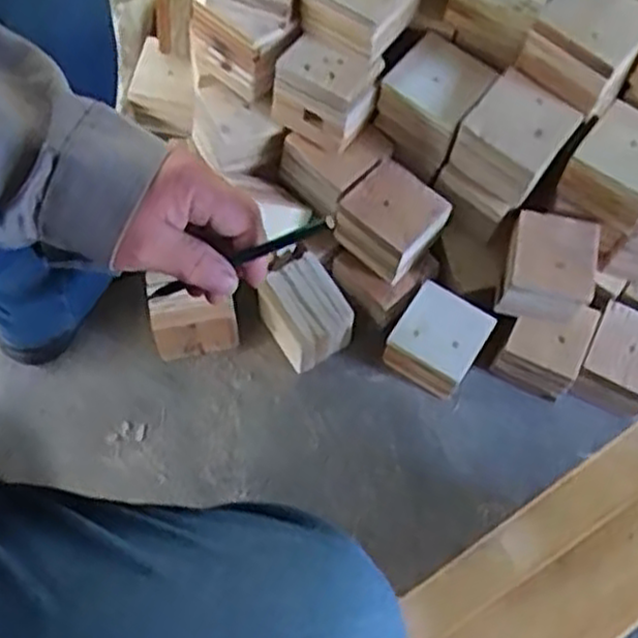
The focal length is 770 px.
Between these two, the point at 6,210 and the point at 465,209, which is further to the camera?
the point at 465,209

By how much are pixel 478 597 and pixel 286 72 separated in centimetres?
54.0

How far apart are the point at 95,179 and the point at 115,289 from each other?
531mm

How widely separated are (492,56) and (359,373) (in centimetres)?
38.2

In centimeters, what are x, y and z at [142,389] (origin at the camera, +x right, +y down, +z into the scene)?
(-20.5, 8.1, 88.9)

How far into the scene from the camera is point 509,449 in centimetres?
89.5

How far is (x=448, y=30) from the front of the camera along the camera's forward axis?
0.861 metres

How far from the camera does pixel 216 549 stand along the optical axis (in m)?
0.380

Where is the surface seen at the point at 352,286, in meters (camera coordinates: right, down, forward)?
(0.039, -0.037, 0.901)

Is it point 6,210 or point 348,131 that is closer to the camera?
point 6,210

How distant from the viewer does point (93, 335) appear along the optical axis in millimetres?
913

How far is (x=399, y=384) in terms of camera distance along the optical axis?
3.021ft

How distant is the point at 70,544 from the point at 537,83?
66.4 cm

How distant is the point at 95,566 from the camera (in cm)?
37.3

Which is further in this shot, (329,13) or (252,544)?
(329,13)

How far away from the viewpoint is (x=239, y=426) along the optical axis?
881 millimetres

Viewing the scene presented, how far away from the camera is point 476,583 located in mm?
582

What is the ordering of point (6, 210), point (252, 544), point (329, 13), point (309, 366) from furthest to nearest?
point (309, 366) → point (329, 13) → point (6, 210) → point (252, 544)

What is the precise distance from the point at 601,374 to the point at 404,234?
0.910 feet

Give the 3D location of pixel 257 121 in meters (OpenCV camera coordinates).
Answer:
(-0.068, -0.221, 0.869)

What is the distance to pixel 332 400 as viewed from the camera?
0.896 meters

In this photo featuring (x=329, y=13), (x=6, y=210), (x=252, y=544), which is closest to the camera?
(x=252, y=544)

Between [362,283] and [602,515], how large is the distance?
0.390 metres
